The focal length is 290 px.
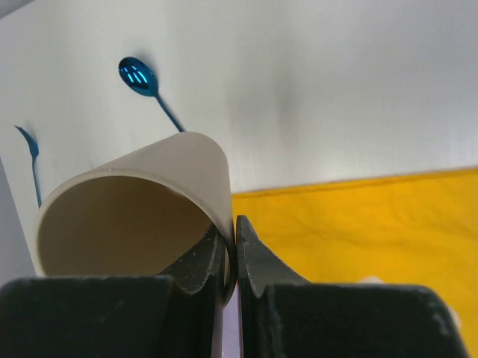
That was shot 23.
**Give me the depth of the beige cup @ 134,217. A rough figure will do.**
7 inches

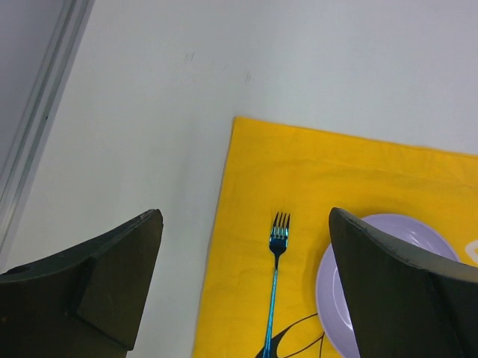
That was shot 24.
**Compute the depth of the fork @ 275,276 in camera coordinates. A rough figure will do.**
15 inches

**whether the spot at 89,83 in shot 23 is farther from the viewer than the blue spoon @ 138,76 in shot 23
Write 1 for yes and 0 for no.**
1

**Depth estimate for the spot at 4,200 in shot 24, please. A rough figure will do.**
15 inches

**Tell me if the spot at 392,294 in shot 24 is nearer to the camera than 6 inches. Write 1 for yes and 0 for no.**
1

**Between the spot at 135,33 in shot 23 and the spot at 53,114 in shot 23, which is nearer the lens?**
The spot at 135,33 in shot 23

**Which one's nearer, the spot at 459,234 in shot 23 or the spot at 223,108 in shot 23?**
The spot at 459,234 in shot 23

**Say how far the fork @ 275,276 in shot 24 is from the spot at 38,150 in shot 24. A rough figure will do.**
15 inches

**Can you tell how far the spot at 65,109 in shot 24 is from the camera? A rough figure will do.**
16 inches

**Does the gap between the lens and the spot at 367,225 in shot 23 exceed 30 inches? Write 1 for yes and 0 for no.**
0

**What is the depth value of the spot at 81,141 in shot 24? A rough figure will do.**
16 inches

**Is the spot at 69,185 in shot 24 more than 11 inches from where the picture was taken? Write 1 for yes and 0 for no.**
1

